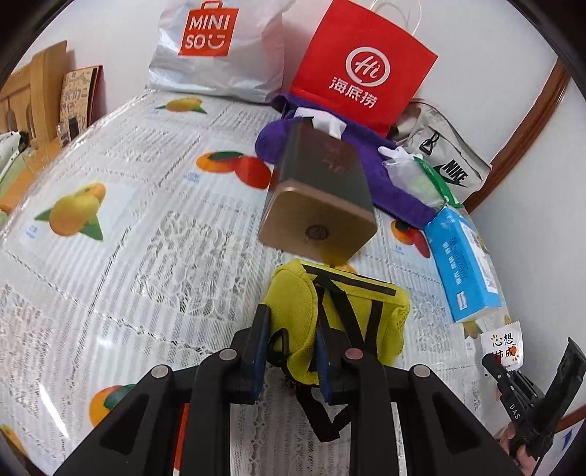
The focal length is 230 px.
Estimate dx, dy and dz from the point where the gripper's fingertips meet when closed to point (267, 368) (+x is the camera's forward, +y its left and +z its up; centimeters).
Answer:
(0.0, 1.4, -3.8)

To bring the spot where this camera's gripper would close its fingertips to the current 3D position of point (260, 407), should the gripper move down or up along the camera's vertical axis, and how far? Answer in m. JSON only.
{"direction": "down", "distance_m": 0.060}

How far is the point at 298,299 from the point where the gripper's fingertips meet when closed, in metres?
0.024

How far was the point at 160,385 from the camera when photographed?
57 mm

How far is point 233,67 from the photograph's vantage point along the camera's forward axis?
10.02 inches

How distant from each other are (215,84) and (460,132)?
21.63 inches

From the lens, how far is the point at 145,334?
4.40 inches

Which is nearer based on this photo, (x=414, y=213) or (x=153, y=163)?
(x=153, y=163)

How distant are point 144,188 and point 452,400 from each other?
0.797 feet

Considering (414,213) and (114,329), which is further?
(414,213)

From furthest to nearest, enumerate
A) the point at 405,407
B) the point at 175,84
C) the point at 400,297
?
the point at 175,84 → the point at 400,297 → the point at 405,407

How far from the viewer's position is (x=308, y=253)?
7.42 inches

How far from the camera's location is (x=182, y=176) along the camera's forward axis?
0.622ft

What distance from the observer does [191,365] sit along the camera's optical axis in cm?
11.4

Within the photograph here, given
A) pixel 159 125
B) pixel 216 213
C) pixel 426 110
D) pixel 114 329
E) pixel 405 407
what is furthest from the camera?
pixel 426 110

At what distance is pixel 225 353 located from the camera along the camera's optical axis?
7.6 centimetres

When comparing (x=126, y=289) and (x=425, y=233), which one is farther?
(x=425, y=233)

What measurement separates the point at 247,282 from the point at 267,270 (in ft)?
0.066

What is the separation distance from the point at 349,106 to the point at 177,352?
1.544ft

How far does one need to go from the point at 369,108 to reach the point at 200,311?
45.4 centimetres

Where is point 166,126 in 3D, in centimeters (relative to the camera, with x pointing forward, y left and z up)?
(22.4, 15.8, 16.4)

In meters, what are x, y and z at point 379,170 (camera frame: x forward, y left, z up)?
(0.356, -0.159, 0.149)

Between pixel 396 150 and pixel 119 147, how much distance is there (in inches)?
17.63

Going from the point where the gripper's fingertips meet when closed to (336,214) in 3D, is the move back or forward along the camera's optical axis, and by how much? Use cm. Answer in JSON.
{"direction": "forward", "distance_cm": 2.1}

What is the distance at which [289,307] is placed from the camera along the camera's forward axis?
0.370 feet

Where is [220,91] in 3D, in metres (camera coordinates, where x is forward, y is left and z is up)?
(0.294, 0.116, 0.276)

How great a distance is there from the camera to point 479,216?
1.980 ft
